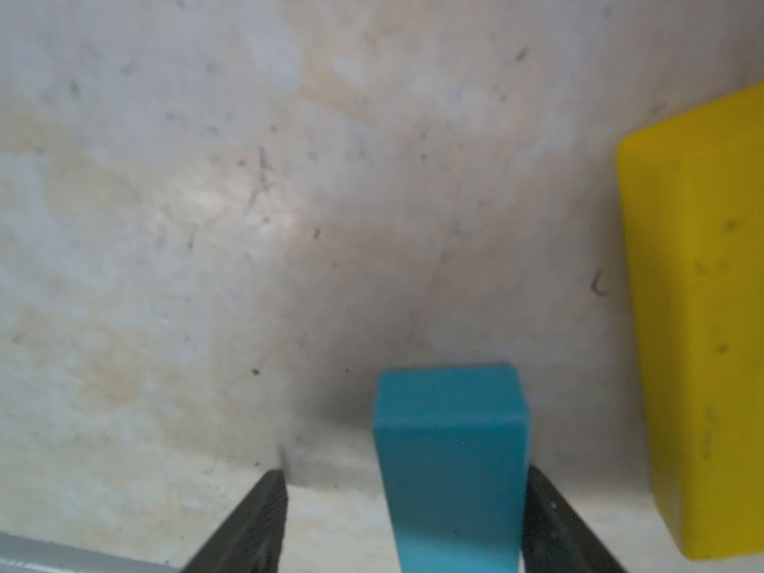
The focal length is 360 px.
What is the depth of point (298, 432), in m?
0.086
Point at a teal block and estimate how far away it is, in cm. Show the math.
Location: (451, 417)
Edge pixels: (381, 469), (527, 469)
Size in pixels = 527 − 381 = 146 px
Physical size ≈ 2.7 cm
Distance from the camera = focal length × physical size / size in pixels = 360 × 2.7 / 146 = 6.7 cm
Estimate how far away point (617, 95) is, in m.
0.049
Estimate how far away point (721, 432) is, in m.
0.058
